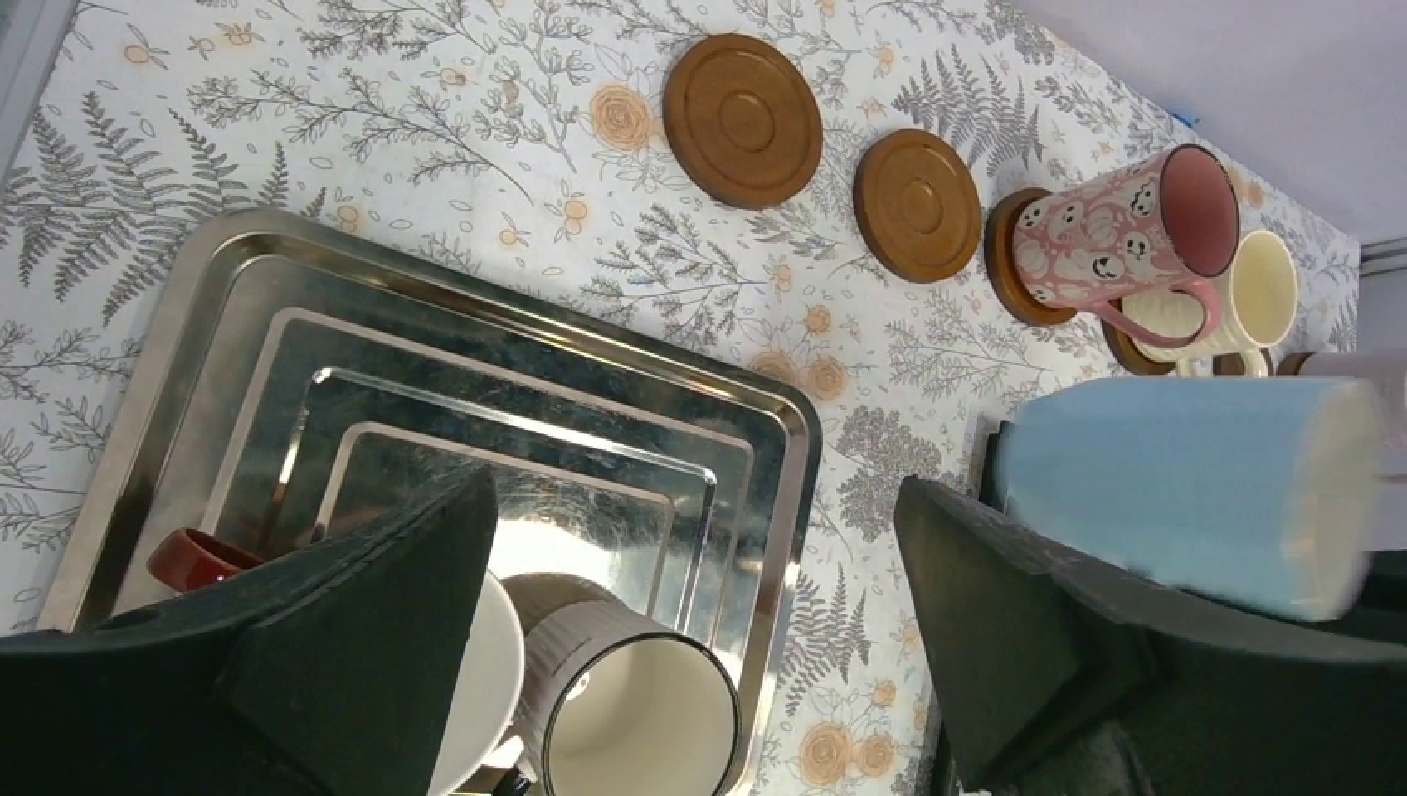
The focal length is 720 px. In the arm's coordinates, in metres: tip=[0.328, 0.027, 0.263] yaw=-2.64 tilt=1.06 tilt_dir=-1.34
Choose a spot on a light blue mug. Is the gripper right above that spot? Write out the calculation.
Light blue mug: at (1198, 480)
Going straight down, the gripper lands at: (492, 495)
Offset right in the image ≈ 0.196 m
Offset up in the image ≈ 0.006 m
Image right, in the arm's axes = (cos(yaw), sin(yaw)) = (cos(-2.64), sin(-2.64)) = (-0.877, -0.481)
Image up, in the arm's axes = (-sin(yaw), cos(yaw)) = (0.481, -0.877)
Move = offset right × image right + offset up × image up = 0.196 × (-0.877, -0.481) + 0.006 × (0.481, -0.877) = (-0.169, -0.100) m
Target = tip + move = (0.328, 0.027) + (-0.169, -0.100) = (0.159, -0.073) m
Distance to move = √((-0.169)² + (-0.100)²) = 0.196 m
Lined up (within 0.02 m)? 0.196 ≥ 0.02, so no
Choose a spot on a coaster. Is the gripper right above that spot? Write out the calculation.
Coaster: at (740, 100)
Going straight down, the gripper lands at: (492, 495)
Offset right in the image ≈ 0.139 m
Offset up in the image ≈ 0.247 m
Image right, in the arm's axes = (cos(yaw), sin(yaw)) = (cos(-2.64), sin(-2.64)) = (-0.877, -0.481)
Image up, in the arm's axes = (-sin(yaw), cos(yaw)) = (0.481, -0.877)
Move = offset right × image right + offset up × image up = 0.139 × (-0.877, -0.481) + 0.247 × (0.481, -0.877) = (-0.003, -0.283) m
Target = tip + move = (0.328, 0.027) + (-0.003, -0.283) = (0.325, -0.256) m
Distance to move = √((-0.003)² + (-0.283)²) = 0.283 m
Lined up (within 0.02 m)? 0.283 ≥ 0.02, so no
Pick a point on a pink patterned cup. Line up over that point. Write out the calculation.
Pink patterned cup: at (1135, 232)
Going straight down, the gripper lands at: (492, 495)
Offset right in the image ≈ 0.371 m
Offset up in the image ≈ 0.166 m
Image right, in the arm's axes = (cos(yaw), sin(yaw)) = (cos(-2.64), sin(-2.64)) = (-0.877, -0.481)
Image up, in the arm's axes = (-sin(yaw), cos(yaw)) = (0.481, -0.877)
Move = offset right × image right + offset up × image up = 0.371 × (-0.877, -0.481) + 0.166 × (0.481, -0.877) = (-0.246, -0.324) m
Target = tip + move = (0.328, 0.027) + (-0.246, -0.324) = (0.082, -0.297) m
Distance to move = √((-0.246)² + (-0.324)²) = 0.407 m
Already lined up (within 0.02 m)? 0.407 ≥ 0.02, so no
